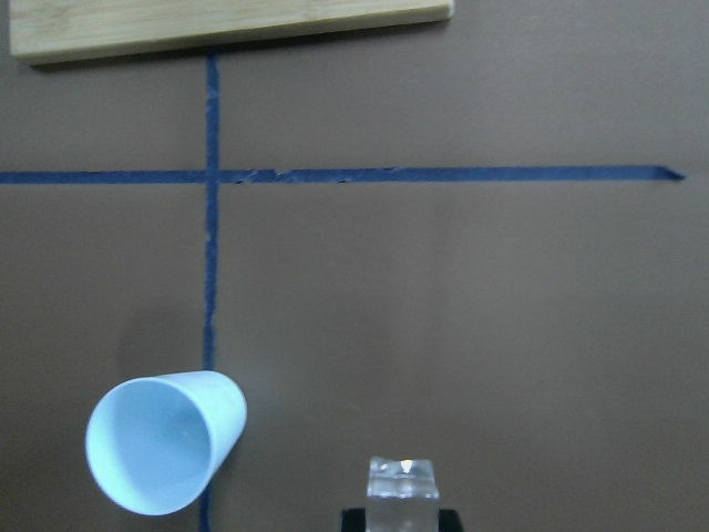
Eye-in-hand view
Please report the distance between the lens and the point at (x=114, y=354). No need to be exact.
15 in
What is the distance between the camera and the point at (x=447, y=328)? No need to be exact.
14 in
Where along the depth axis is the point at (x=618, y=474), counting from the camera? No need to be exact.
13 in
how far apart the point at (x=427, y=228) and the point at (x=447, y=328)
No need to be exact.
3 in
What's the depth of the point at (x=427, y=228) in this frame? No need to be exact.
14 in
